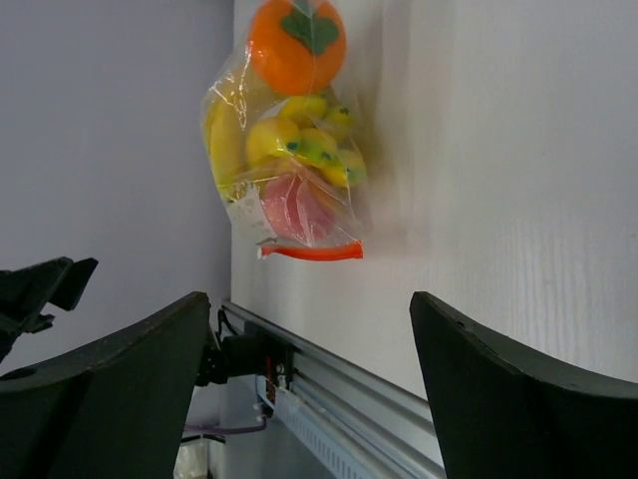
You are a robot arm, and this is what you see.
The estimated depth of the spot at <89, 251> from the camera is 0.775 metres.
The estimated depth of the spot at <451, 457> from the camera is 0.107 metres.
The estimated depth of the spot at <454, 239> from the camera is 0.287 metres.
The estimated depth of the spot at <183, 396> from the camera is 0.120 metres.
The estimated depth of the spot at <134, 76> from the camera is 0.811 metres.
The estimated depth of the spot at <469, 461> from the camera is 0.094 metres.
